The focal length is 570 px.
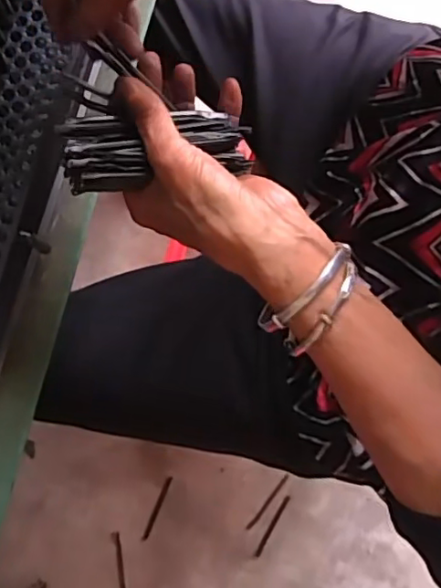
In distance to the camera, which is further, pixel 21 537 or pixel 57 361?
pixel 21 537

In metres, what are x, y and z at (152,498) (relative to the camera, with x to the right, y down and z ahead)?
(-0.122, 0.317, 1.039)

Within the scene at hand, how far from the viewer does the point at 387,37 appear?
49.2 cm

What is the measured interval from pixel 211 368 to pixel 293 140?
0.723 feet

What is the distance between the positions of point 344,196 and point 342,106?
12.2cm

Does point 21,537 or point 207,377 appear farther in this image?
point 21,537

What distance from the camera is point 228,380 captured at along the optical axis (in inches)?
20.74

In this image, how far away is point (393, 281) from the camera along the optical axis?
1.293ft

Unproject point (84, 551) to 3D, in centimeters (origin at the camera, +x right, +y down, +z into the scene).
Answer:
(-22.8, 39.2, 101.5)

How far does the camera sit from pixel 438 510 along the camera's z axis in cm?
33.0

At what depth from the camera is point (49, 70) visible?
342 mm

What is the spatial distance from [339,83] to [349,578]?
0.853 metres

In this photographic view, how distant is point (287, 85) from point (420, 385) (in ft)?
1.008

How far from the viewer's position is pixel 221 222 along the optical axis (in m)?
0.291

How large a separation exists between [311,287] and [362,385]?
0.056 m

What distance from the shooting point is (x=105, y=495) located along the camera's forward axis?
102.2cm

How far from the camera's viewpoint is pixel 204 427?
0.533 m

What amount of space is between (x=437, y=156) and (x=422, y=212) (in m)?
0.038

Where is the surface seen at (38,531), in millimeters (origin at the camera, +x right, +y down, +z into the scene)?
(-298, 361, 991)

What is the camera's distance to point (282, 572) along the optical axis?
106.9 cm
